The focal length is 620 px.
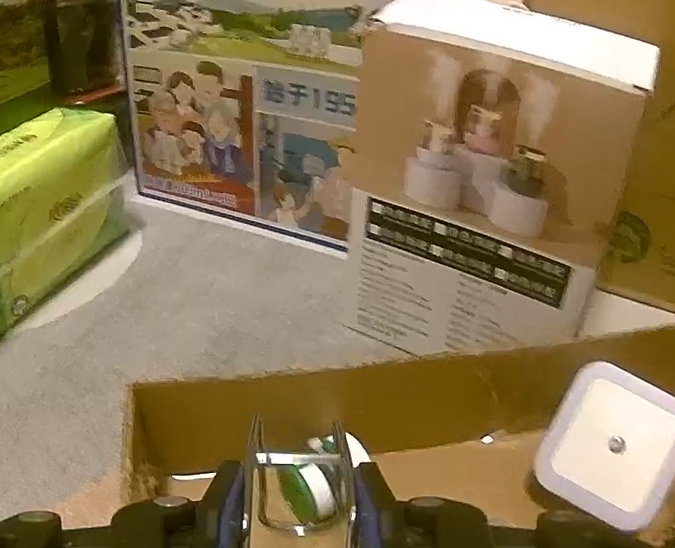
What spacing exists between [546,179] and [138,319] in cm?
24.7

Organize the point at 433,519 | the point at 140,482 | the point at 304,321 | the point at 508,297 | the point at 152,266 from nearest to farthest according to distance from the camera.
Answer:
the point at 433,519 → the point at 140,482 → the point at 508,297 → the point at 304,321 → the point at 152,266

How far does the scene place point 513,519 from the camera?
0.846 ft

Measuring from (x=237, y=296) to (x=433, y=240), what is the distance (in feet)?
0.463

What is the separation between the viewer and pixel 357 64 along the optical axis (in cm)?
35.7

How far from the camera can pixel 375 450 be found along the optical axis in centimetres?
28.2

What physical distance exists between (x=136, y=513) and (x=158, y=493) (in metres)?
0.168

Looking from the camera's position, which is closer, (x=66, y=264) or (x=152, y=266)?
(x=66, y=264)

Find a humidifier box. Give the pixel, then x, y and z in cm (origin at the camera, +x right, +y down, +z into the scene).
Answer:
(492, 175), at (7.1, -4.6, 27.2)

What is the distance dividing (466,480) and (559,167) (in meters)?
0.150

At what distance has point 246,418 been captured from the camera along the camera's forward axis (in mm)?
252

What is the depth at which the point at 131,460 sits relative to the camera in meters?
0.199

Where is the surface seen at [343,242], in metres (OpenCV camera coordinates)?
(0.004, -0.022, 0.430)

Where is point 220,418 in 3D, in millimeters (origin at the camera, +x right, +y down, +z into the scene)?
(-49, 60, 249)

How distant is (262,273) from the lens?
1.340 ft

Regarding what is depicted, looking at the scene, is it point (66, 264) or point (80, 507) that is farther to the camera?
point (66, 264)

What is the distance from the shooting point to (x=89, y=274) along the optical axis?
39.5 centimetres

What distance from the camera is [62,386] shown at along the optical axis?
310 millimetres
